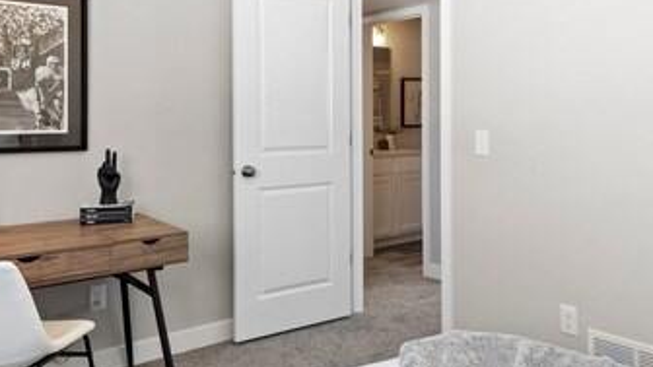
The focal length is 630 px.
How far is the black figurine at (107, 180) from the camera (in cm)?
295.1
